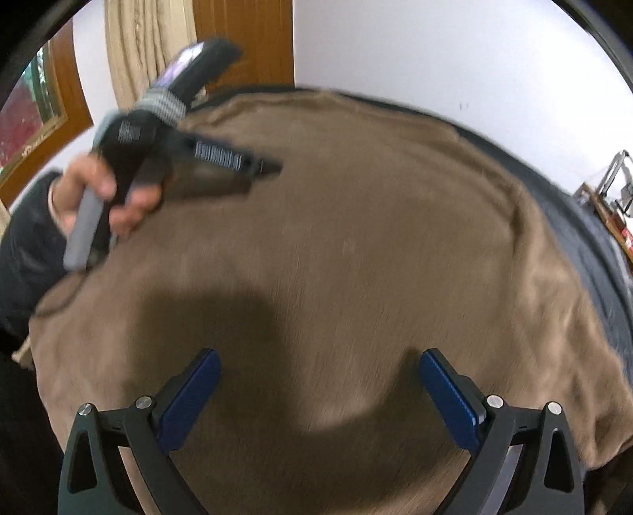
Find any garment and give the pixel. (356, 238)
